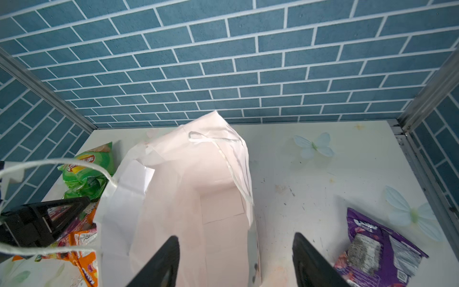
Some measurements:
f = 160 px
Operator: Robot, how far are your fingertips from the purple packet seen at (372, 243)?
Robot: 0.333m.
